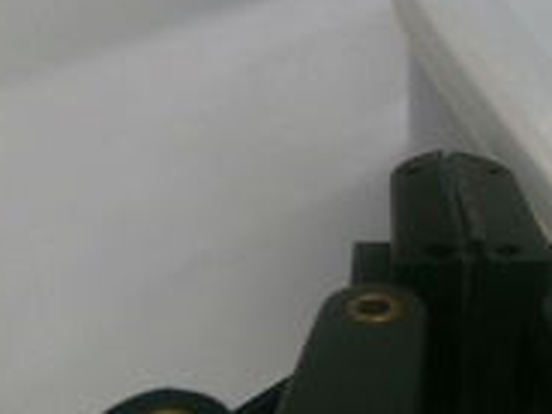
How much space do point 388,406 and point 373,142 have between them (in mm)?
119

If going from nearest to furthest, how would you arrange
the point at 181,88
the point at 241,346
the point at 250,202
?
1. the point at 241,346
2. the point at 250,202
3. the point at 181,88

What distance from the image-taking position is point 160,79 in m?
0.20

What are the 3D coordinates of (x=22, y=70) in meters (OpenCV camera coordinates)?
(-0.071, -0.039, 0.205)

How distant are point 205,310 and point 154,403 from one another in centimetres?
8.6

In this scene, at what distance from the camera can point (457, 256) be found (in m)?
0.08

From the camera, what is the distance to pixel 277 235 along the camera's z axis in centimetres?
16.1

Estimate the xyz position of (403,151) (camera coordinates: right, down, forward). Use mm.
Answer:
(34, -15, 169)

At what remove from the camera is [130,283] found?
6.32 inches

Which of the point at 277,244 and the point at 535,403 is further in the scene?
the point at 277,244

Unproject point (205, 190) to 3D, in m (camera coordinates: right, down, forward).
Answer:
(-0.017, -0.004, 0.172)

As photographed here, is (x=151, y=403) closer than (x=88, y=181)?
Yes

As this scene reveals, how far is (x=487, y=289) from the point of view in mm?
80

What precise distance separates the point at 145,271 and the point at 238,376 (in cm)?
3.6

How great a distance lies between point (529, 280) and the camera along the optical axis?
79 millimetres

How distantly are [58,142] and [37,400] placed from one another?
0.07 m

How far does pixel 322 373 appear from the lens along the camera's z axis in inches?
2.62

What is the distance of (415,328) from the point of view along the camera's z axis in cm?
7.2

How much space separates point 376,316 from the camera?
76 millimetres

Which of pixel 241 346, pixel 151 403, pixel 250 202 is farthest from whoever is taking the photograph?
pixel 250 202

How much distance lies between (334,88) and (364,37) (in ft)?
0.07

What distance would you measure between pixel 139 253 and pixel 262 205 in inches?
1.23

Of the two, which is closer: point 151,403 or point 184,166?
point 151,403
